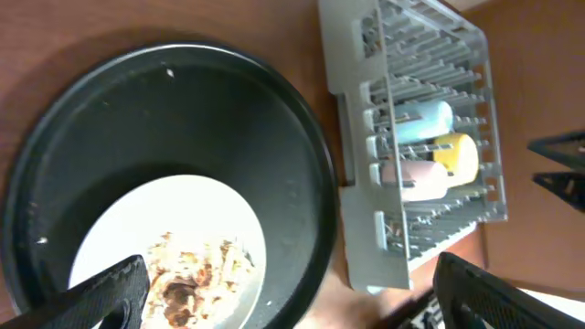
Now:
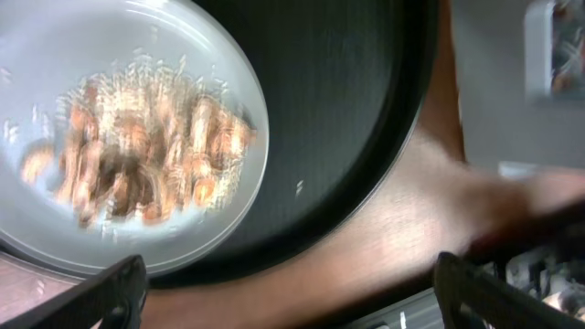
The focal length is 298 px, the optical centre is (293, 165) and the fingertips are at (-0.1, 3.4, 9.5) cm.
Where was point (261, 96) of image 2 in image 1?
[263, 239]
